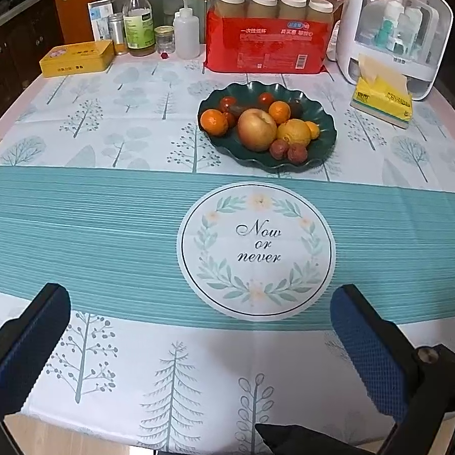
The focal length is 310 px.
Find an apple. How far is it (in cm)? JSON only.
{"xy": [255, 126], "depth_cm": 44.3}
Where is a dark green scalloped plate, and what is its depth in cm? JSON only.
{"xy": [247, 94], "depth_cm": 57.5}
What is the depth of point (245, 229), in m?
0.397
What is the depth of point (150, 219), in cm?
40.9
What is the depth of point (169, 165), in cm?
47.3
